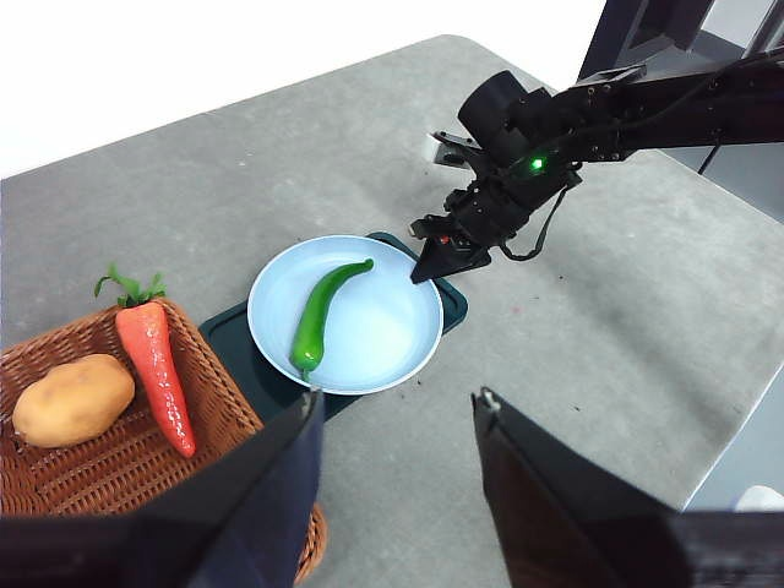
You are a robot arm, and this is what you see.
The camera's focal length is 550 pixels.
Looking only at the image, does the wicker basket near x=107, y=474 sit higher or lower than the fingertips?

lower

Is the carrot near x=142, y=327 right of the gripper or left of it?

left

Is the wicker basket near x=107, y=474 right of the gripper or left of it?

left

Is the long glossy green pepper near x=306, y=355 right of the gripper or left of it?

left

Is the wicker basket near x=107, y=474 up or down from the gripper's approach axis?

down

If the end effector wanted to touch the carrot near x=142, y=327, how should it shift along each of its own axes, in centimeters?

left by 22.3; down by 12.4; forward by 32.7

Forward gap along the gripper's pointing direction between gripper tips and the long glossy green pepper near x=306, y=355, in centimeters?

37.4

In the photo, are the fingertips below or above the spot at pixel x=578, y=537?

above

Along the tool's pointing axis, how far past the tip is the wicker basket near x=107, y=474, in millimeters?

266

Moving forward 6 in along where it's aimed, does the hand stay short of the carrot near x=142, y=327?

yes

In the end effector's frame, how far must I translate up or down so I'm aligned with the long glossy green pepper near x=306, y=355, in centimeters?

down by 17.5

